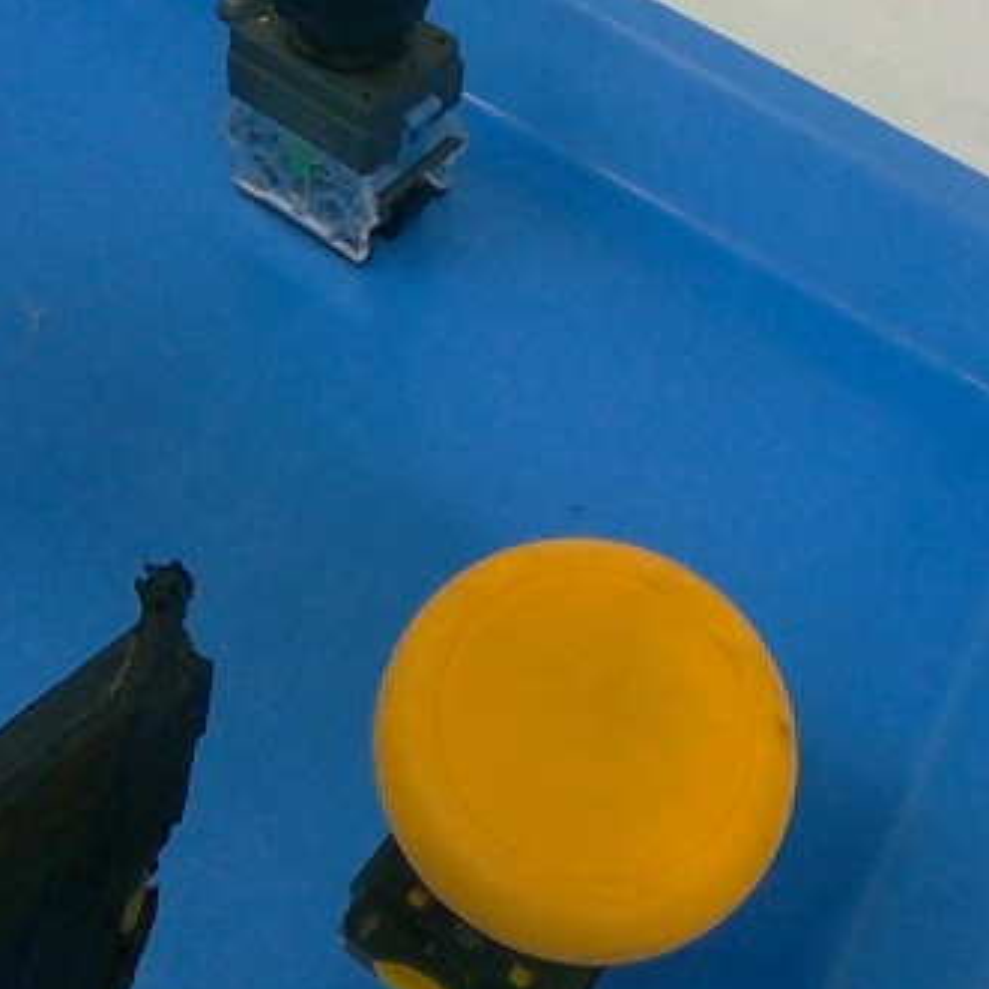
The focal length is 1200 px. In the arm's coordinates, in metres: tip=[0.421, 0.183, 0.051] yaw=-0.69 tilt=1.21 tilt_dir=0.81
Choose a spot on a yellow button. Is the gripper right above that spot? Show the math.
Yellow button: at (587, 751)
Spot straight below the gripper: (673, 687)
Gap right in the image ≈ -0.008 m
Gap up in the image ≈ -0.006 m
Image right, in the arm's axes = (cos(yaw), sin(yaw)) = (cos(-0.69), sin(-0.69)) = (0.771, -0.637)
Image up, in the arm's axes = (-sin(yaw), cos(yaw)) = (0.637, 0.771)
Move = gap right × image right + gap up × image up = -0.008 × (0.771, -0.637) + (-0.006) × (0.637, 0.771) = (-0.010, 0.000) m
New position = tip + move = (0.421, 0.183) + (-0.010, 0.000) = (0.411, 0.183) m
Length of the move = √((-0.010)² + 0.000²) = 0.010 m
Lined up (within 0.02 m)? 0.010 < 0.02, so yes
